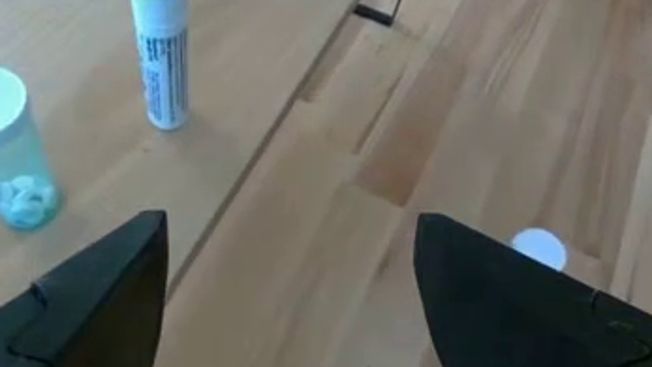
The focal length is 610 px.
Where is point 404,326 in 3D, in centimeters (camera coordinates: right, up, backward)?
(4.4, -8.2, -36.8)

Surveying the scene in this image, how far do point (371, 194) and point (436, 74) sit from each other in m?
0.124

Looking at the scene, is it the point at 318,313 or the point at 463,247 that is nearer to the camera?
the point at 463,247

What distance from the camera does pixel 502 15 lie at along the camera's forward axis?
0.521 m

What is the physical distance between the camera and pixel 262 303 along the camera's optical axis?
0.360 meters

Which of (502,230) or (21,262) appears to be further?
(502,230)

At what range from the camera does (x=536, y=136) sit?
1.503ft

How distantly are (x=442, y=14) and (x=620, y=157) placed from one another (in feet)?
0.568

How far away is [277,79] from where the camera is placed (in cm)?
25.7

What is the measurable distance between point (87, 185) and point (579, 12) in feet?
1.519

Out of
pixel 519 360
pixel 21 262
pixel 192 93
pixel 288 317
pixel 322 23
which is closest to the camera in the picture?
pixel 519 360

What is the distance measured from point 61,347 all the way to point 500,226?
38.0 centimetres

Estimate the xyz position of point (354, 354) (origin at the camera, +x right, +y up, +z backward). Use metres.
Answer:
(0.014, -0.096, -0.355)

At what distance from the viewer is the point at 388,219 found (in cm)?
40.3

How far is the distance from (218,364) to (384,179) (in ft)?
0.532

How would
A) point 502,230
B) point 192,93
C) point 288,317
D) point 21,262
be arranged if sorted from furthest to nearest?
point 502,230
point 288,317
point 192,93
point 21,262

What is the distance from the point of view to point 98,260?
81 mm

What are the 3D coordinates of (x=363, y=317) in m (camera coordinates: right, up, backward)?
(0.020, -0.077, -0.367)

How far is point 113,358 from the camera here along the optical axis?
7.4cm

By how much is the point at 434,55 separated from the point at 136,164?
317 mm

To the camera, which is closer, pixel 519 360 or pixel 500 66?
pixel 519 360

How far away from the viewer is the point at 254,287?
1.196 ft

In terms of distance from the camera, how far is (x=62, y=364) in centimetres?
5.8
